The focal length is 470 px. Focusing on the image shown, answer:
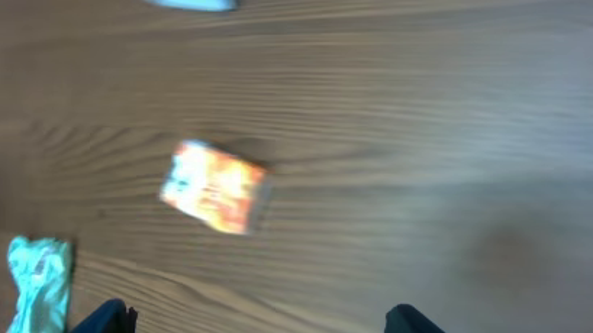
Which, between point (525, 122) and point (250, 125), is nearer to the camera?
point (525, 122)

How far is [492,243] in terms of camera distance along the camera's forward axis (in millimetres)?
294

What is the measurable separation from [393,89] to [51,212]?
1.153ft

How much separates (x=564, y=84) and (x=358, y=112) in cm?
12.5

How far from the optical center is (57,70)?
1.533ft

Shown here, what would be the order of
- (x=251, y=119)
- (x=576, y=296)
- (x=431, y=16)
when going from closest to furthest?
(x=576, y=296) → (x=431, y=16) → (x=251, y=119)

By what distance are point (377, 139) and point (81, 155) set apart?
11.34 inches

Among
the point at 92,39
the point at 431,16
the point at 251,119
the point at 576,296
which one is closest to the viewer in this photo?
the point at 576,296

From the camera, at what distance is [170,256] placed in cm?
39.2

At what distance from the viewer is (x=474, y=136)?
30.1cm

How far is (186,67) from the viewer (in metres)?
0.399

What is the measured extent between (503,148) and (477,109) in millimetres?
29

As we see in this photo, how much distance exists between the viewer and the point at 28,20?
0.493 meters

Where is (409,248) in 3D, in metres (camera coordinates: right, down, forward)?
(0.073, 0.053, 0.313)

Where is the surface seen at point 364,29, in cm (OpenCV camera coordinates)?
(4.8, -9.8, 33.6)

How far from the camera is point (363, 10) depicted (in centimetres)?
33.7

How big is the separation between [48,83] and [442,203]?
1.320 ft

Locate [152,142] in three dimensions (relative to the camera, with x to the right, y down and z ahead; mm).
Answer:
(-127, -21, 408)

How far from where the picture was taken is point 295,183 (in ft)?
1.147

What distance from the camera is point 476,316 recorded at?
29.5 centimetres

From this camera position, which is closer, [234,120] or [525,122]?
[525,122]

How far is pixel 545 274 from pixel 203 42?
301 millimetres

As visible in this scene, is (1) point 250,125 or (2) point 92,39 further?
(2) point 92,39
